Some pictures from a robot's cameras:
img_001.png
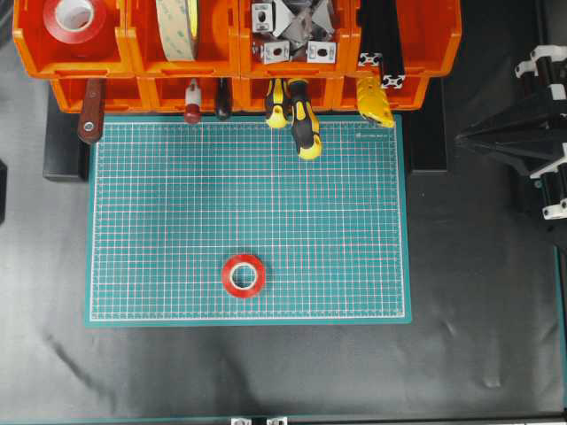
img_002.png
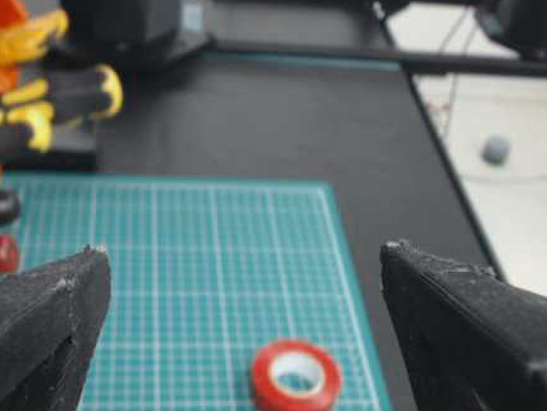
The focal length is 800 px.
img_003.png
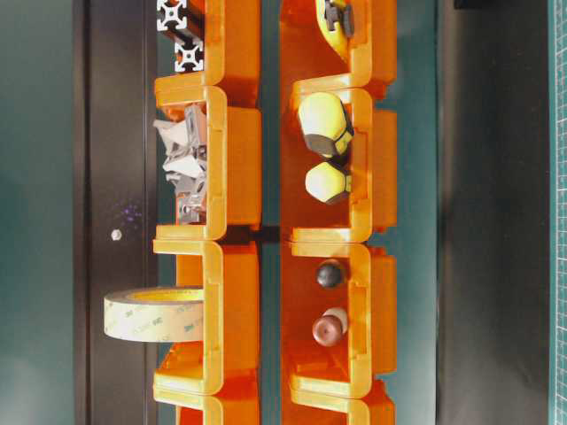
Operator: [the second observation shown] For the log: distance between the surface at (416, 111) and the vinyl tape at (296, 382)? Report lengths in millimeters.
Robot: 400mm.
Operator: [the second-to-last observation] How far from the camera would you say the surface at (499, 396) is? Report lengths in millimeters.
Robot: 104mm.
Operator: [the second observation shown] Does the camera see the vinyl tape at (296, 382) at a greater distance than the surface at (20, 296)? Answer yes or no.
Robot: Yes.
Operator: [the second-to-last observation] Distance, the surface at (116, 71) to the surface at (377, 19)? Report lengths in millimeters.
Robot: 356mm.
